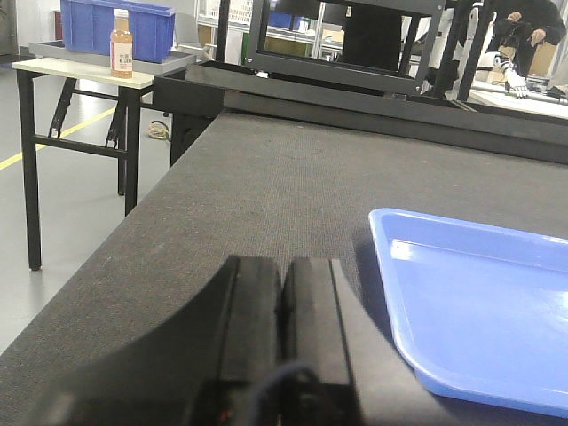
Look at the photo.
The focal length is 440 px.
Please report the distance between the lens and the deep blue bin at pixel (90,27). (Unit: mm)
about 1264 millimeters

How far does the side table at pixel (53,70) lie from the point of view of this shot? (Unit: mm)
about 1218 millimeters

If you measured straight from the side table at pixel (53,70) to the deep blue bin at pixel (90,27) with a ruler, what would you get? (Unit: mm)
about 166 millimeters

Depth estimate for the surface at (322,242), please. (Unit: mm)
about 464 millimeters

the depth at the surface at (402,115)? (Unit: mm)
about 940 millimeters

